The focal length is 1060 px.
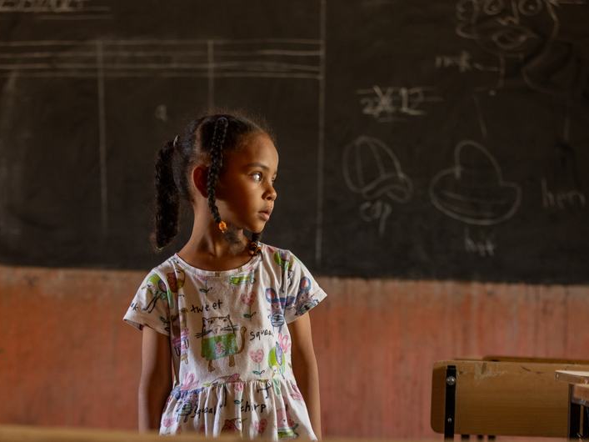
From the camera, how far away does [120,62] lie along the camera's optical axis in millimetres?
4868

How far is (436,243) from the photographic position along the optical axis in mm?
4742

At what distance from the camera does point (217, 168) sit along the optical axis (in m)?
2.05

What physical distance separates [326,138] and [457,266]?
0.81 metres

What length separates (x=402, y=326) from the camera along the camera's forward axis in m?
4.76

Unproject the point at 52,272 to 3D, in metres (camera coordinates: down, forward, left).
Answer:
(0.24, 4.89, 1.12)

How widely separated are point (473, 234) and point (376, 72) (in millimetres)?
839

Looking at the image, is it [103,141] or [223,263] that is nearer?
[223,263]

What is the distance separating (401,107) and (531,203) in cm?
71

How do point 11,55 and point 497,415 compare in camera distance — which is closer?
point 497,415

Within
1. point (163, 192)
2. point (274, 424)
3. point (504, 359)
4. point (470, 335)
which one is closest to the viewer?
point (274, 424)

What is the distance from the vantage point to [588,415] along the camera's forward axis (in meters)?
2.01

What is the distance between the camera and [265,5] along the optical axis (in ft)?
15.9

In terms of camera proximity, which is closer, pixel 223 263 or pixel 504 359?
pixel 223 263

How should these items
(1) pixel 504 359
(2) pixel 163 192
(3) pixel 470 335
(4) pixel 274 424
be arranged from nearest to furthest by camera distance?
(4) pixel 274 424 < (2) pixel 163 192 < (1) pixel 504 359 < (3) pixel 470 335

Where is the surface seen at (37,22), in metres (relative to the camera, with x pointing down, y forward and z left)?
(-0.92, 4.92, 1.20)

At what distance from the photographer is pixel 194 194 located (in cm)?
216

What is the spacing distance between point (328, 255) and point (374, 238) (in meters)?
0.22

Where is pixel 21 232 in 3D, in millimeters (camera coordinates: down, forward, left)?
(52, 4901, 1271)

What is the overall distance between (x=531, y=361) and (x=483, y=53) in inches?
84.9

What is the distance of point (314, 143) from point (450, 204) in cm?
66

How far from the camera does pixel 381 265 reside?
4752 mm

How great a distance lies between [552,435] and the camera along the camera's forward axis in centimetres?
268
